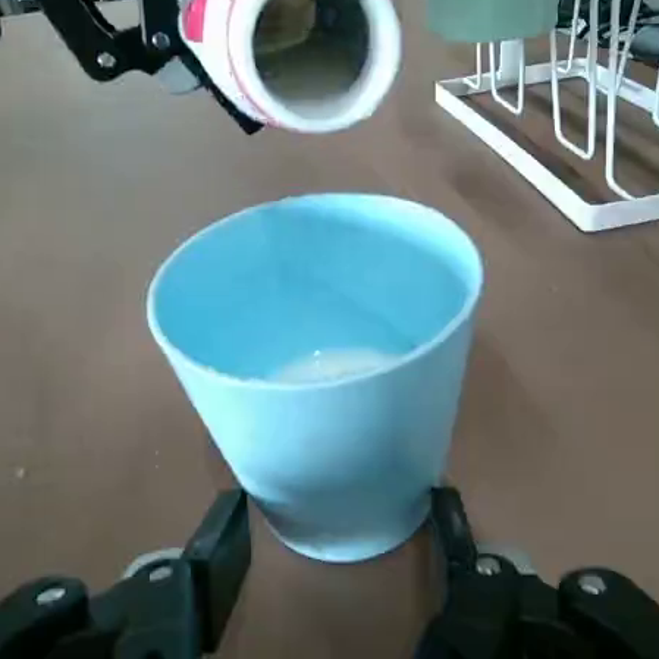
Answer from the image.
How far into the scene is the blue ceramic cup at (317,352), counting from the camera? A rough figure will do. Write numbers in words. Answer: seventeen centimetres
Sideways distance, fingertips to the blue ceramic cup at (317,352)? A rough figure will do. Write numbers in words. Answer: left one centimetre
